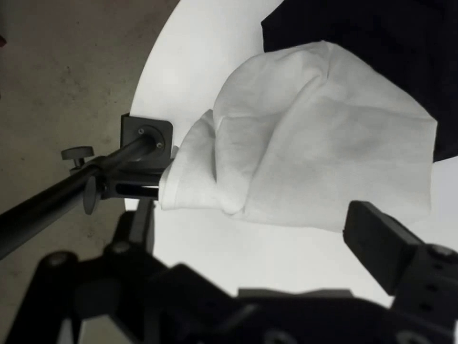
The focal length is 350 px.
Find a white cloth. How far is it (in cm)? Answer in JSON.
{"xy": [312, 140], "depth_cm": 30.5}
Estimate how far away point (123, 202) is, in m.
1.56
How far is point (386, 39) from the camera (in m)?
0.38
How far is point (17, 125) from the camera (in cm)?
159.3
